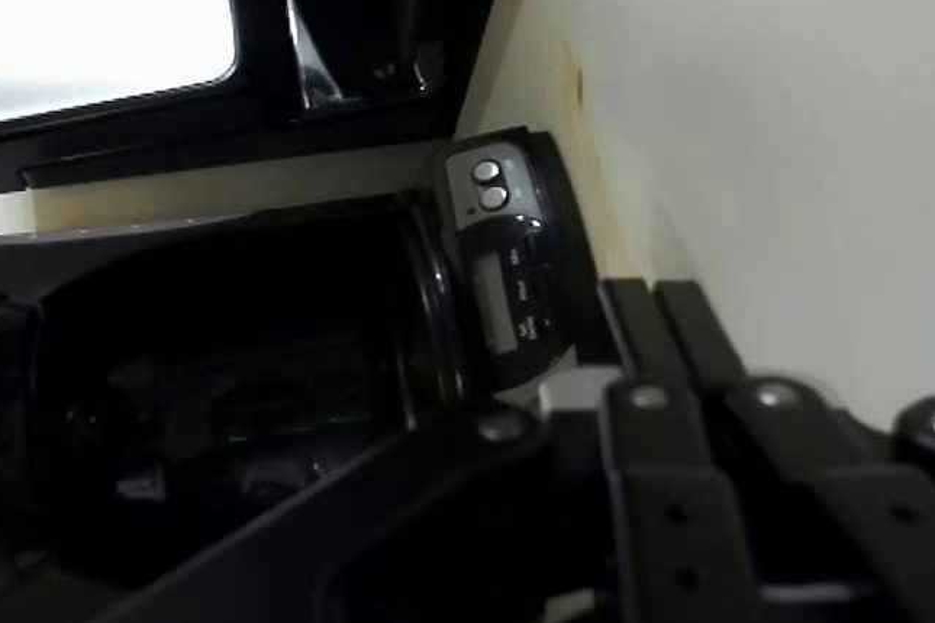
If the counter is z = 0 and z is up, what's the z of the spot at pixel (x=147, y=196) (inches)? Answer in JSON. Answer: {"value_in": 7.3}
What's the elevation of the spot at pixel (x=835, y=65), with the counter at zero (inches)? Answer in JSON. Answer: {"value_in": 0.0}
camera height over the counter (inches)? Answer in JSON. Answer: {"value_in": 4.8}
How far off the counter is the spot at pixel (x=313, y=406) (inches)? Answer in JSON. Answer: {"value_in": 4.1}
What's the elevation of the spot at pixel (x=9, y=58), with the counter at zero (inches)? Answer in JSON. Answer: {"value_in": 9.5}
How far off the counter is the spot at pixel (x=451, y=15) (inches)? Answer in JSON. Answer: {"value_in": 0.6}
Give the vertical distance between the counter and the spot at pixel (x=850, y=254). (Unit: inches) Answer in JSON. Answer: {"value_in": 0.0}
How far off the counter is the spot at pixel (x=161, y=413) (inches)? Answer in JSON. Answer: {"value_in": 6.8}
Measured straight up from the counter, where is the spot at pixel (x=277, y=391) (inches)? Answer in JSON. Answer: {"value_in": 4.8}
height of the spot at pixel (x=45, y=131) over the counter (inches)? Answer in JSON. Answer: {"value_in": 8.8}
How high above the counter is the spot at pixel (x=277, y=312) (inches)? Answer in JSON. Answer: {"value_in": 4.6}
